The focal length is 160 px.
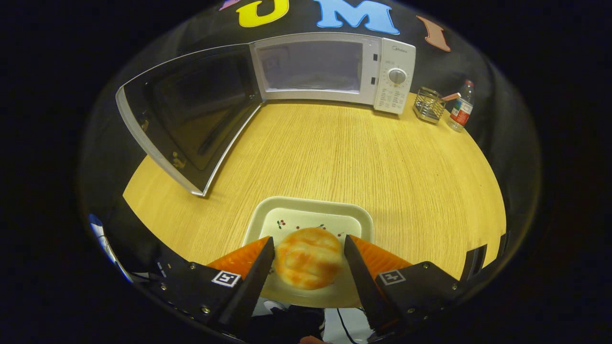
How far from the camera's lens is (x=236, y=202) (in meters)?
0.224

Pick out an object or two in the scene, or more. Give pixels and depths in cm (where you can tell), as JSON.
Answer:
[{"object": "worktop", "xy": [344, 152], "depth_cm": 26.5}, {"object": "wire holder", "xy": [429, 103]}, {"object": "bottle", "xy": [462, 108]}, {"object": "microwave", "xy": [334, 69], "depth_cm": 29.2}, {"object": "bun", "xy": [308, 258]}]

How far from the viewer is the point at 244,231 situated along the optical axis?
0.196 meters

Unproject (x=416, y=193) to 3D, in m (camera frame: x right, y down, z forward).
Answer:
(0.167, 0.028, 0.205)

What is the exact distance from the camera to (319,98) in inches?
13.82

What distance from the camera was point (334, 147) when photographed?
27.1 centimetres

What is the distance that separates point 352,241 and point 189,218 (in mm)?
273

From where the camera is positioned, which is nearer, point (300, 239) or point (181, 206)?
point (300, 239)

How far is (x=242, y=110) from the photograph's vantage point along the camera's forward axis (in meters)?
0.300

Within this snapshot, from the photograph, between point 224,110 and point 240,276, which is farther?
point 224,110

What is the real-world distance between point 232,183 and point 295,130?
0.170 m

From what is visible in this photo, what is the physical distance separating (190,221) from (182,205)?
0.050 metres

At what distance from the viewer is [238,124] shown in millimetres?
298

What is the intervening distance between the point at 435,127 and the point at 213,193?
56.3 cm

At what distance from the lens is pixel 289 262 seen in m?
0.117

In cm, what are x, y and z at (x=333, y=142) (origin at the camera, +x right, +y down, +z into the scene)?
(4.4, -7.5, 27.9)

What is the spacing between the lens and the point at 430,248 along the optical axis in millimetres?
150

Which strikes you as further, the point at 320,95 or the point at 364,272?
the point at 320,95
